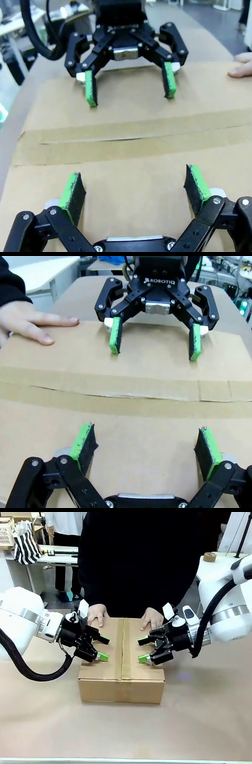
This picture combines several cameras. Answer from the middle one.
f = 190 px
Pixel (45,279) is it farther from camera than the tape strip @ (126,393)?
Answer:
Yes
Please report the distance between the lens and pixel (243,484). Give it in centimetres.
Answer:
The camera is 7.8 centimetres from pixel (243,484).
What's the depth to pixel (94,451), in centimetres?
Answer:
I'd say 14.0 centimetres.
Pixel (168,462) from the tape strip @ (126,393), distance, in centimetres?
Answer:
~7.4 centimetres
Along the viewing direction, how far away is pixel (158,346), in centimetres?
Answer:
Roughly 22.3 centimetres.
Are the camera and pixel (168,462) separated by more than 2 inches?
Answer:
Yes
